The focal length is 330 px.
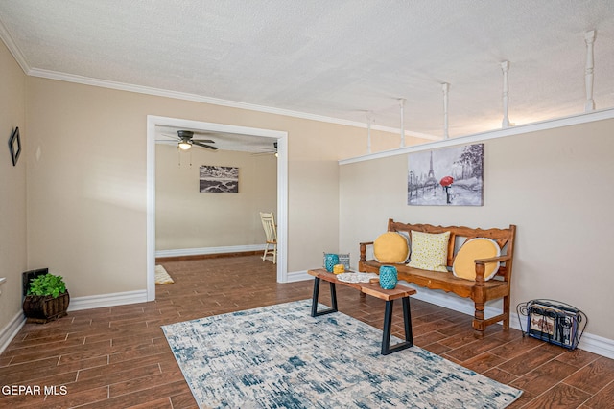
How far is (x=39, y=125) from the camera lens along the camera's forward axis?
140 inches

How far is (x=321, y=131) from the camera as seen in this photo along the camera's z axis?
5520 millimetres

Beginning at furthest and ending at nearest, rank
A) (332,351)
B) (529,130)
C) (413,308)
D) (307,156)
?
(307,156) > (413,308) > (529,130) > (332,351)

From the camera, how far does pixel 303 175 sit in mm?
5332

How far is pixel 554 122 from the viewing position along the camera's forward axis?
9.71 feet

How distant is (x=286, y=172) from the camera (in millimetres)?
5148

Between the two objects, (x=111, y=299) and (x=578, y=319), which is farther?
(x=111, y=299)

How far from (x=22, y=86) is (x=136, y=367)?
3.09m

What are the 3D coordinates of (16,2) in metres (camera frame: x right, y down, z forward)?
(-2.03, -1.42, 2.33)

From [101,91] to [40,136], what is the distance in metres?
0.80

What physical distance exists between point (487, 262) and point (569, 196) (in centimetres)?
88

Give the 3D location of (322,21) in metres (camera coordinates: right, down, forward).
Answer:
(0.12, -1.41, 2.56)

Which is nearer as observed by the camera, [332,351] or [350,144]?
[332,351]

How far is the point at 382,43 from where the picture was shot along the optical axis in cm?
290

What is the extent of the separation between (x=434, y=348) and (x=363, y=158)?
3083 millimetres

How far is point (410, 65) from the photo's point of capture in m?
3.38

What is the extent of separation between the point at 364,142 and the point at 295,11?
12.4 feet

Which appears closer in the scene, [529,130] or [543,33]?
[543,33]

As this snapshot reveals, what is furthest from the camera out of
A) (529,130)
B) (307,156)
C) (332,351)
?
(307,156)

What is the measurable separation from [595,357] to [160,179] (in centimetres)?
740

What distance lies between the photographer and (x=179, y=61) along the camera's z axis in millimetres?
3314

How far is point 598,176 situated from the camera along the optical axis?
2.71m

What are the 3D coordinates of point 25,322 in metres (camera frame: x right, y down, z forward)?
(-2.77, 1.16, 3.27)
